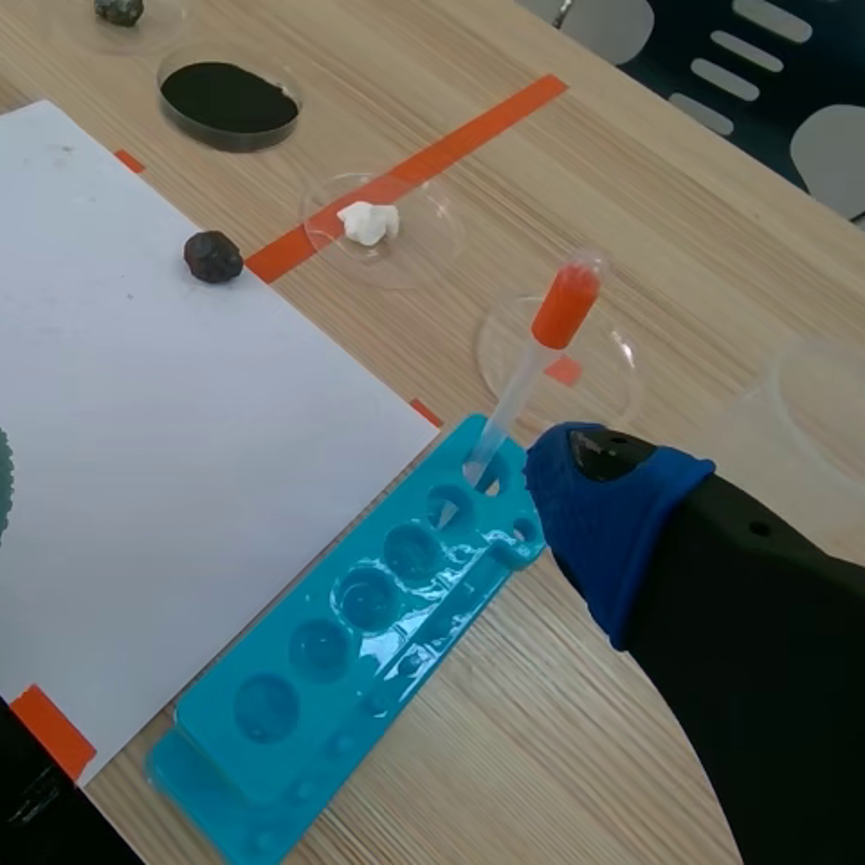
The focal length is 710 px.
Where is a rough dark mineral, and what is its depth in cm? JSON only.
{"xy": [211, 253], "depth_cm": 34.6}
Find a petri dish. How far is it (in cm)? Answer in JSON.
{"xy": [411, 260], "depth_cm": 39.9}
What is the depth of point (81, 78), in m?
0.421
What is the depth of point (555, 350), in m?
0.200
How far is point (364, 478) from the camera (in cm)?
32.2
